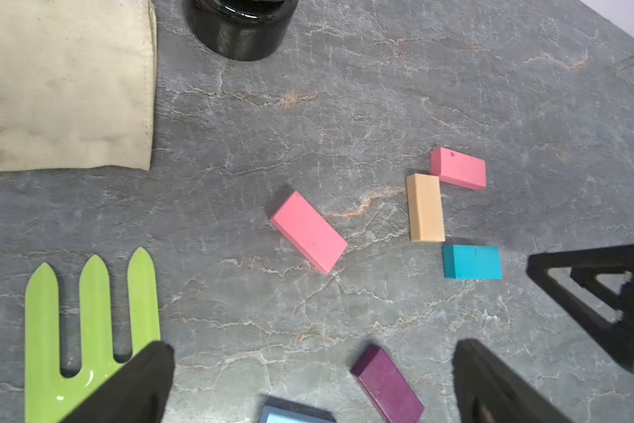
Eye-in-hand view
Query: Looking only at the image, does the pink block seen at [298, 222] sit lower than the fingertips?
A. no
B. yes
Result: A
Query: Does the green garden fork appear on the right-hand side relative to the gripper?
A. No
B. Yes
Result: A
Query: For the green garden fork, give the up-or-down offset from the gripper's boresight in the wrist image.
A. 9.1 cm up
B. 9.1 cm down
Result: B
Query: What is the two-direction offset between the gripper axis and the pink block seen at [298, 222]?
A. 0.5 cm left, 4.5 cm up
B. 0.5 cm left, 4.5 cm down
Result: B
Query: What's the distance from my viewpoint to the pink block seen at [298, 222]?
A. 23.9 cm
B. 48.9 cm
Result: A
